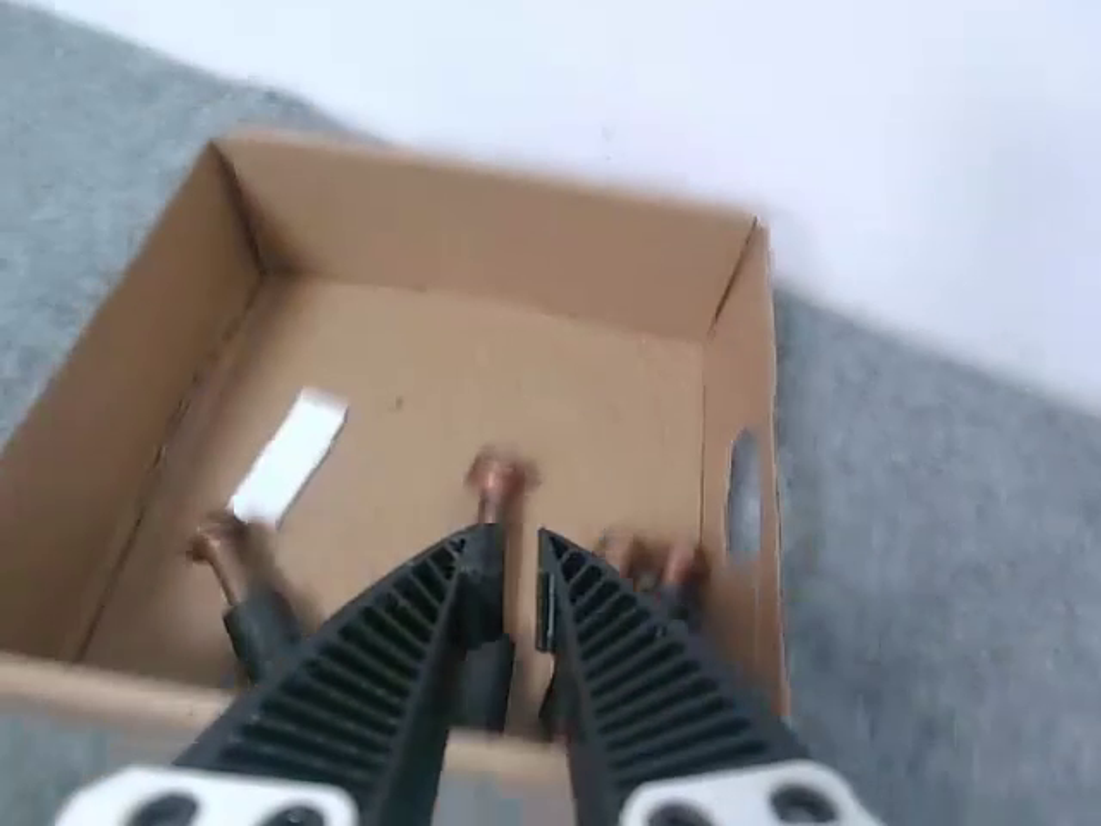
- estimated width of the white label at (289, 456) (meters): 0.02
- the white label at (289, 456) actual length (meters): 0.05
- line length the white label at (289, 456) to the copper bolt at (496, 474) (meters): 0.07
